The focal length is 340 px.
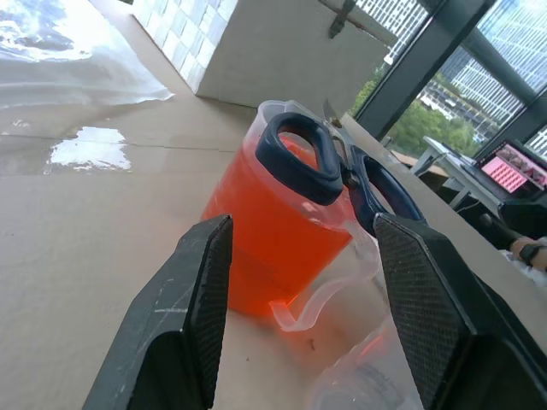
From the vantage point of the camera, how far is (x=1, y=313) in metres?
0.13

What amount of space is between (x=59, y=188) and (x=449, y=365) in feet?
0.69

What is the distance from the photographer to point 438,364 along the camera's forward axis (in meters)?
0.07

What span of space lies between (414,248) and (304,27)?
1.292 ft

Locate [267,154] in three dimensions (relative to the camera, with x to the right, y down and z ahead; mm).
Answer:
(-3, -23, 144)

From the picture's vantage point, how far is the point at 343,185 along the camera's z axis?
0.14m

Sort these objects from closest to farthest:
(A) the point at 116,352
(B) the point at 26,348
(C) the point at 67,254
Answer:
(A) the point at 116,352 → (B) the point at 26,348 → (C) the point at 67,254

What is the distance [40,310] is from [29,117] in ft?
0.50

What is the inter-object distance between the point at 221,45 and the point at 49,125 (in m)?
0.20

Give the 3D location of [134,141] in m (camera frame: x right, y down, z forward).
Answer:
(-0.113, -0.053, 0.271)

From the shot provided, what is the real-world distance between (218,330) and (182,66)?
40.9 cm

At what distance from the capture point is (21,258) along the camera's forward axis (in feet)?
0.50

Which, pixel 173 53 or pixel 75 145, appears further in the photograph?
pixel 173 53

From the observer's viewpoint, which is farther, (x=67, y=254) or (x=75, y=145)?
(x=75, y=145)

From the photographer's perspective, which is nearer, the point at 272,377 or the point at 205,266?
the point at 205,266

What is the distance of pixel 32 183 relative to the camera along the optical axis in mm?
187

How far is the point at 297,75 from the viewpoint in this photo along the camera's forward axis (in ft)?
1.48

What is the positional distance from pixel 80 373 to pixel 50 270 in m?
0.05

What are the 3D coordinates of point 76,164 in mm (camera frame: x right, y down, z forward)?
(-128, -28, 217)

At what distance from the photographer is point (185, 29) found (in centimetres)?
40.0

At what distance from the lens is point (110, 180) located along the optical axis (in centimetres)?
22.3

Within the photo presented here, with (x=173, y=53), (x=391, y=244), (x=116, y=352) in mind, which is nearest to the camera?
(x=116, y=352)

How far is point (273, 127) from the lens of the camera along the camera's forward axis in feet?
0.48
